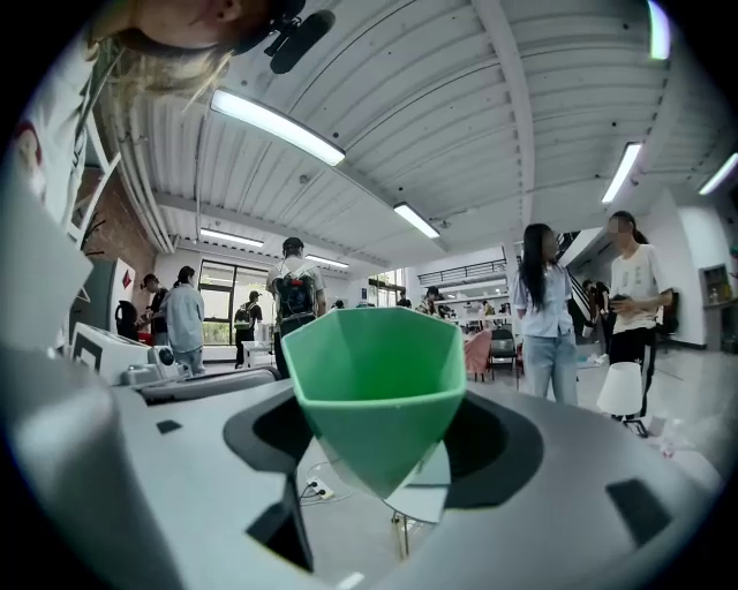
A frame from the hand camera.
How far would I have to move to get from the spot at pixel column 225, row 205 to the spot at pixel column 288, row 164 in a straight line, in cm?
Around 156.7 centimeters, point to point.
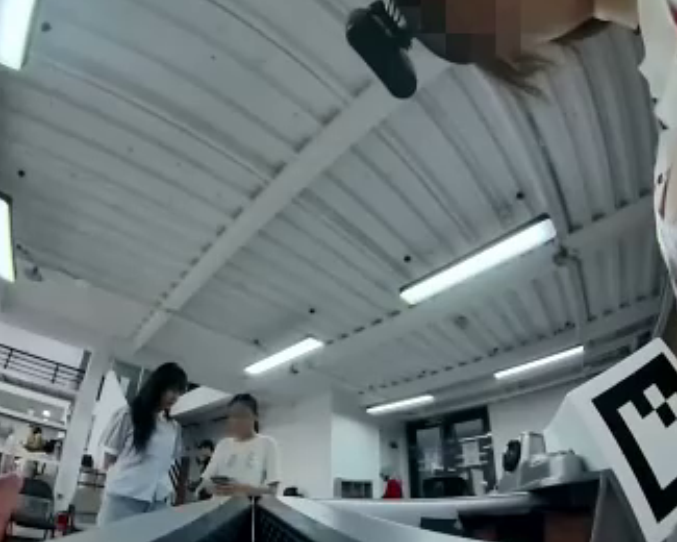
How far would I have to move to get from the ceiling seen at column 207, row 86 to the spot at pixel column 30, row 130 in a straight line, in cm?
Around 127.5 centimeters, point to point.
